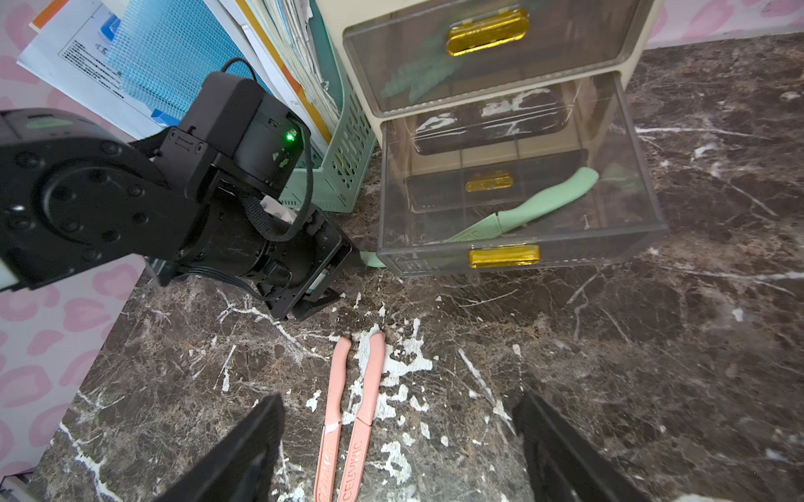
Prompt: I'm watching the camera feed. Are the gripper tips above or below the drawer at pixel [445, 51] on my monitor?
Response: below

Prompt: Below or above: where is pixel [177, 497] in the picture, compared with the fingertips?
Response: below

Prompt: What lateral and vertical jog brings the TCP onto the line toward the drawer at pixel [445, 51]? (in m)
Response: right by 0.031, up by 0.117

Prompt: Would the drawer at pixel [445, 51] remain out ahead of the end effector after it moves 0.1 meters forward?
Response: yes

